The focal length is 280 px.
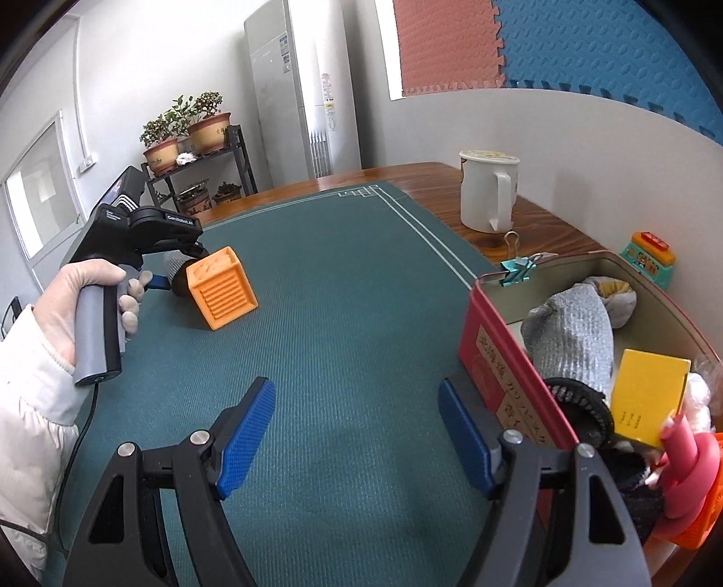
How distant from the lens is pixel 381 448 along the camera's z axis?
0.465 feet

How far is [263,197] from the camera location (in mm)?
631

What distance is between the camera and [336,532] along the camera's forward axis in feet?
0.346

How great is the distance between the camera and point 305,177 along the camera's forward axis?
4.102 ft

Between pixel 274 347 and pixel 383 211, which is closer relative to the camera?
pixel 274 347

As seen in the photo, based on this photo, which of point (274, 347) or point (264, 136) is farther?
point (264, 136)

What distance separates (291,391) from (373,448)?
0.070 metres

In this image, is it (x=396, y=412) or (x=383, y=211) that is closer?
(x=396, y=412)

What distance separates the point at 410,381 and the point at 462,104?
0.681m

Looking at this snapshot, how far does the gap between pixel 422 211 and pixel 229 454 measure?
0.401m

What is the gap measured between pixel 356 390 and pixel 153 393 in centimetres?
18.0

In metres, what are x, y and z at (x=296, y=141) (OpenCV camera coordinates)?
(-0.285, -0.803, 1.145)

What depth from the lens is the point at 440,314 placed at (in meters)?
0.219

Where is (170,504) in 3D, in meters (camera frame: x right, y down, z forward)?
(-0.119, 0.126, 0.113)

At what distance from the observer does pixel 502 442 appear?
0.218 ft

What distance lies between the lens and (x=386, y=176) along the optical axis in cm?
61.8

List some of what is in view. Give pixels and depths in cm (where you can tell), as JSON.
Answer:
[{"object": "red container", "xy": [501, 361], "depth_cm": 12.2}, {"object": "orange slatted cube", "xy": [221, 286], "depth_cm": 22.7}, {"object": "teal binder clip", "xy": [520, 266], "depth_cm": 15.3}, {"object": "small toy bus", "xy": [648, 257]}, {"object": "white mug", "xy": [487, 193], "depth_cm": 29.1}]

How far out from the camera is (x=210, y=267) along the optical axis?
236 mm
